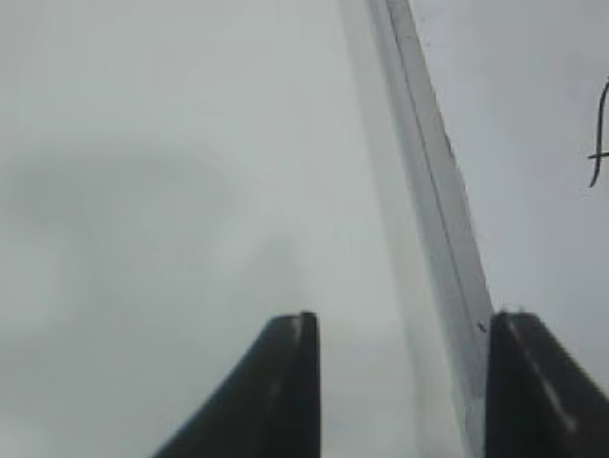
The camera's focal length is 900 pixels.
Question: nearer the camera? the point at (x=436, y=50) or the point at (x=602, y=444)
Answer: The point at (x=602, y=444).

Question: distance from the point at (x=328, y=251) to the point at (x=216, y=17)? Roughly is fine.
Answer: About 0.15 m.

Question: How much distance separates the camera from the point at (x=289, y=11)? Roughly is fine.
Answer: About 0.46 m.

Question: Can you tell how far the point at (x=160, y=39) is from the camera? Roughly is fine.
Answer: About 0.46 m.

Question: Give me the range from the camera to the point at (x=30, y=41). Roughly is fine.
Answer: About 0.46 m.

